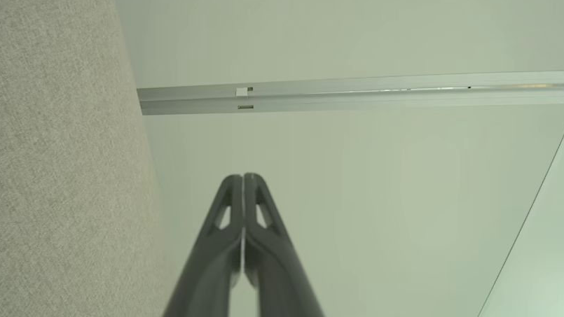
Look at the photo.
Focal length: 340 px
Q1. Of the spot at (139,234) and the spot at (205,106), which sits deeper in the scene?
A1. The spot at (205,106)

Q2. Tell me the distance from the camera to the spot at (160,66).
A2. 27.6 inches

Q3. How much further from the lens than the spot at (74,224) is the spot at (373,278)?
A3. 33.7 inches

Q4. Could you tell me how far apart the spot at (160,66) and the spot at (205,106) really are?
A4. 5.1 inches

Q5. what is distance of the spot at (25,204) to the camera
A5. 7.3 inches

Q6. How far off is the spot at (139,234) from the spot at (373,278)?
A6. 35.1 inches

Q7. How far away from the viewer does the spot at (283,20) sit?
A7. 26.7 inches

